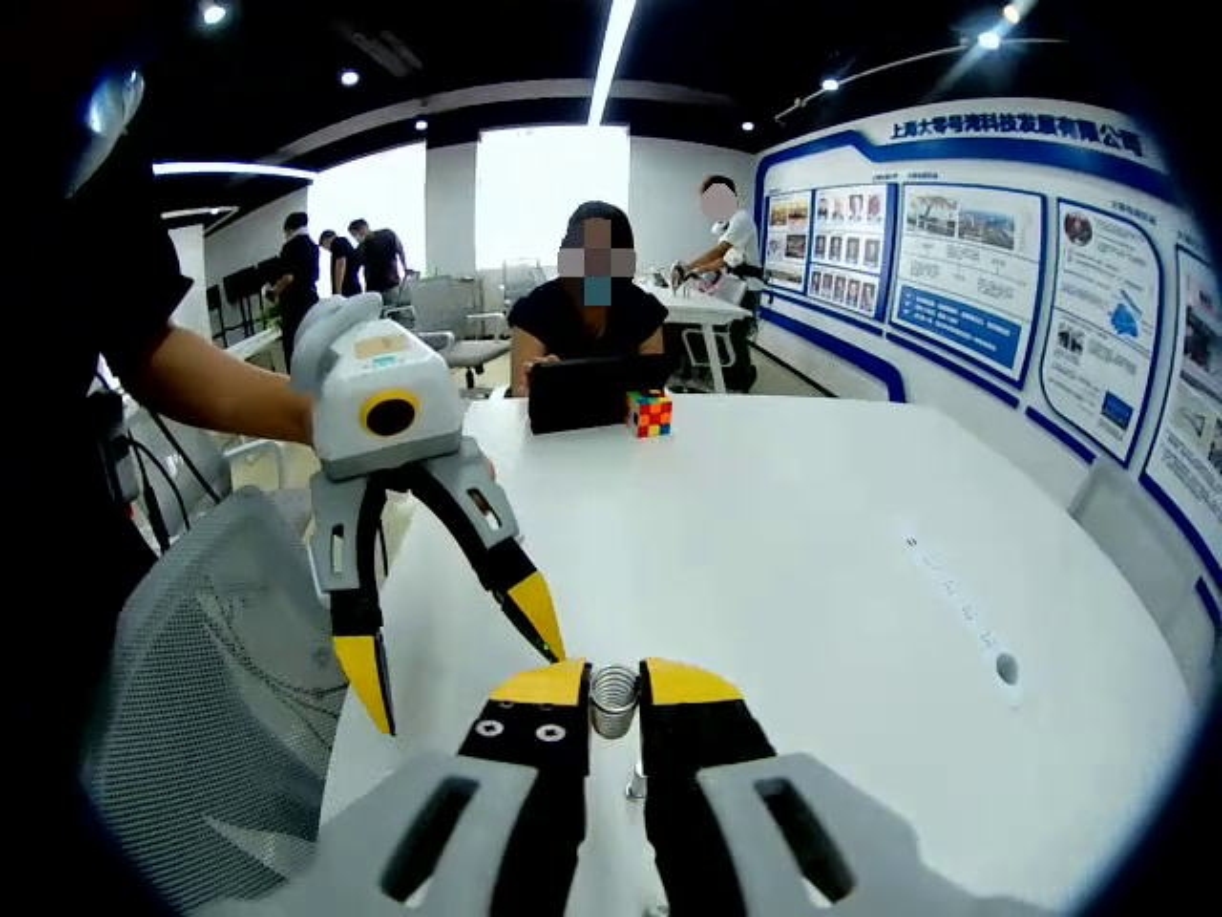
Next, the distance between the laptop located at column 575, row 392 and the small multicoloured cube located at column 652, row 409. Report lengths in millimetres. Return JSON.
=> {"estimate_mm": 117}
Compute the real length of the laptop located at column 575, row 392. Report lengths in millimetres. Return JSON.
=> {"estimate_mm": 218}
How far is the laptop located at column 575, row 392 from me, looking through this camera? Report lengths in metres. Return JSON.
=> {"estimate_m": 0.593}
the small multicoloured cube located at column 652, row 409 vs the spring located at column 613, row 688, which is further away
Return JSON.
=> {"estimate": "small multicoloured cube"}
